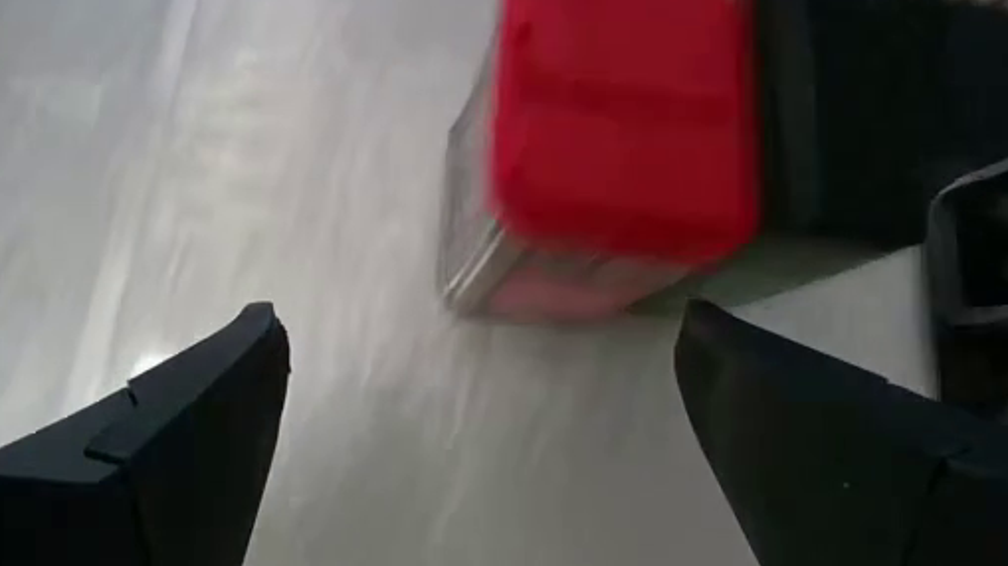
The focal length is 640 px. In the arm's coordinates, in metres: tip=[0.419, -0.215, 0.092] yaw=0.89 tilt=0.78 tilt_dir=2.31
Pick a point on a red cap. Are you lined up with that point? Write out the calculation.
Red cap: pixel (626, 90)
Where the gripper would land if lowered vertically: (419, 403)
Error right in the image ≈ 0.023 m
Error up in the image ≈ 0.039 m
Image right, in the arm's axes = (cos(yaw), sin(yaw)) = (cos(0.89), sin(0.89)) = (0.629, 0.777)
Image up, in the arm's axes = (-sin(yaw), cos(yaw)) = (-0.777, 0.629)
Move = error right · image right + error up · image up = 0.023 · (0.629, 0.777) + 0.039 · (-0.777, 0.629) = (-0.016, 0.042) m
Target = tip + move = (0.419, -0.215) + (-0.016, 0.042) = (0.403, -0.173) m
Length of the move = √((-0.016)² + 0.042²) = 0.045 m
Lined up (within 0.02 m)? 0.045 ≥ 0.02, so no
